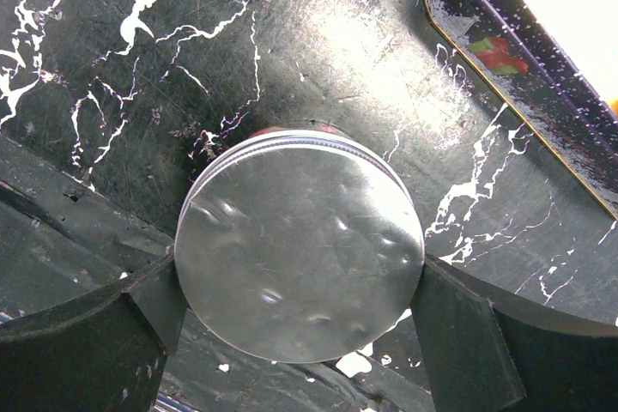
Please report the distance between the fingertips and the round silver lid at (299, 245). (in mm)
About 32 millimeters straight-line.

